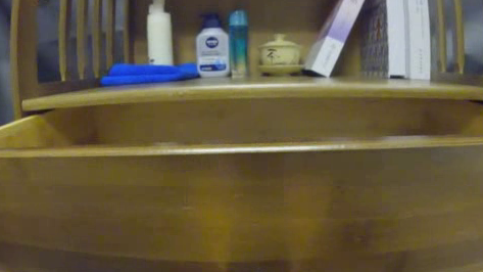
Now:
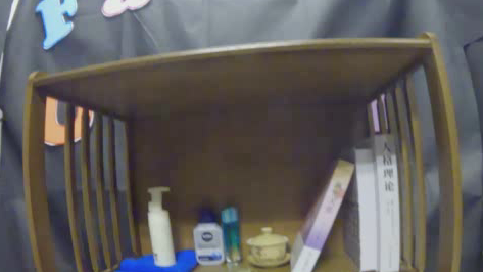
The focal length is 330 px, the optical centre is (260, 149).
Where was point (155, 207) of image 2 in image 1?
[156, 9]
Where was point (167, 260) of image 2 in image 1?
[165, 65]
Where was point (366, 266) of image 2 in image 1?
[393, 70]
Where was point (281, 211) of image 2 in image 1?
[294, 27]
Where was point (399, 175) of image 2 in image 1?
out of view
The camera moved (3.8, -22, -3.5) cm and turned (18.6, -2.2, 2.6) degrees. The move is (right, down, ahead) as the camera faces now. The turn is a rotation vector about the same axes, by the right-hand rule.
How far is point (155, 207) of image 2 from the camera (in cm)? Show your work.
In image 1: (156, 9)
Lens distortion: too large to triangulate
Depth ≈ 61.8 cm
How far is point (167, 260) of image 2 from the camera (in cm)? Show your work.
In image 1: (165, 65)
Lens distortion: too large to triangulate
Depth ≈ 59.6 cm
